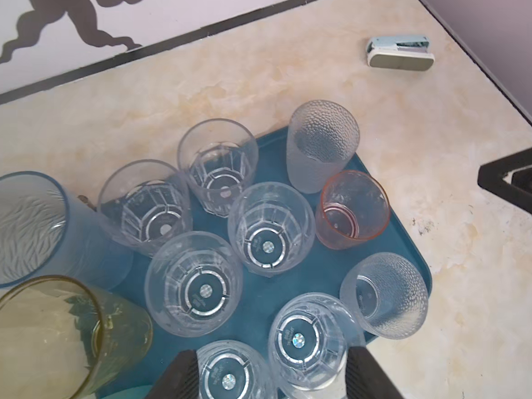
Question: The white stapler, length end to end, in millimetres?
Answer: 105 mm

